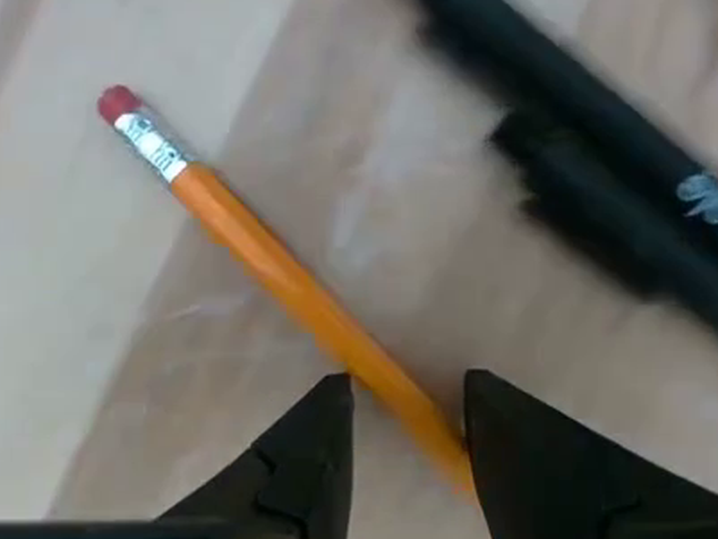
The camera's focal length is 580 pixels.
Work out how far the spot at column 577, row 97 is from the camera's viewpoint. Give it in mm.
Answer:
About 97 mm
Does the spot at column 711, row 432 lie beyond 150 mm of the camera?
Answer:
No
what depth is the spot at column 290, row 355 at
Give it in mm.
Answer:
About 110 mm
